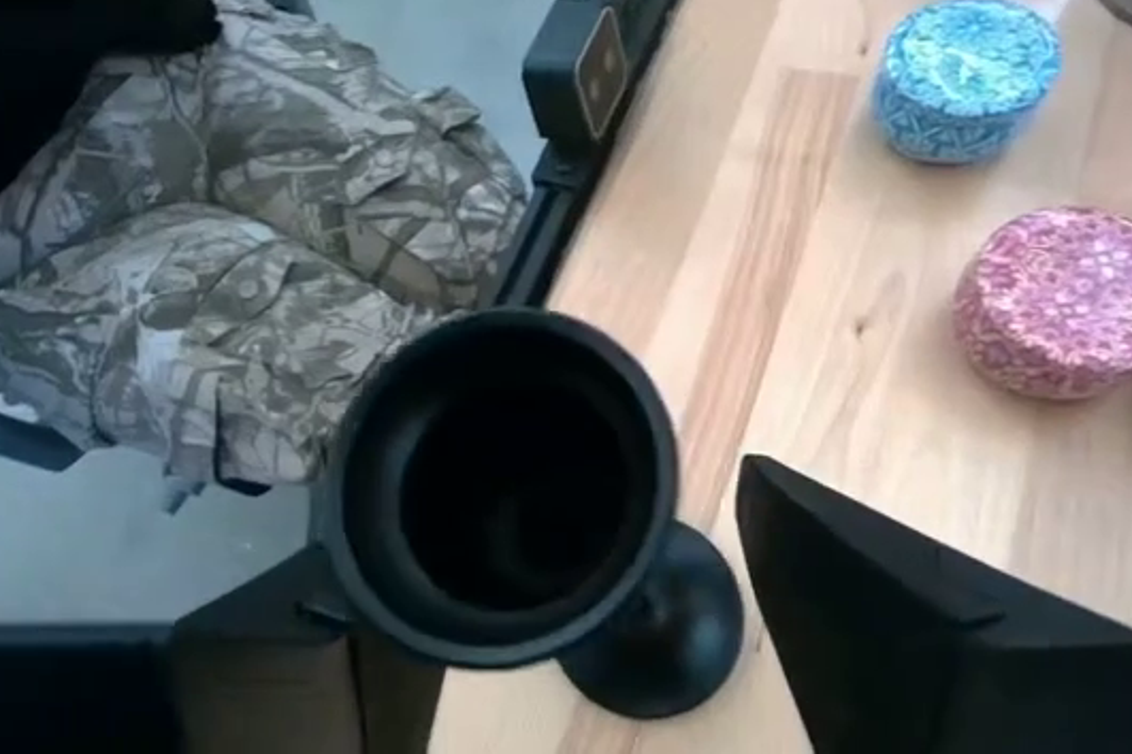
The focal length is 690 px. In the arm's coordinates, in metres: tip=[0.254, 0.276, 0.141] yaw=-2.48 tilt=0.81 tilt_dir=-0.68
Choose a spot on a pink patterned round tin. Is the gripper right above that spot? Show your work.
Pink patterned round tin: at (1073, 303)
Spot straight below the gripper: (614, 483)
Offset right in the picture ≈ 0.136 m
Offset up in the picture ≈ 0.083 m
Picture right, in the arm's axes = (cos(yaw), sin(yaw)) = (cos(-2.48), sin(-2.48)) = (-0.789, -0.614)
Picture up, in the arm's axes = (-sin(yaw), cos(yaw)) = (0.614, -0.789)
Move = offset right * picture right + offset up * picture up = 0.136 * (-0.789, -0.614) + 0.083 * (0.614, -0.789) = (-0.056, -0.149) m
Goal = tip + move = (0.254, 0.276) + (-0.056, -0.149) = (0.198, 0.127) m
Distance to move = sqrt((-0.056)^2 + (-0.149)^2) = 0.159 m
Lined up (within 0.02 m)? 0.159 >= 0.02, so no
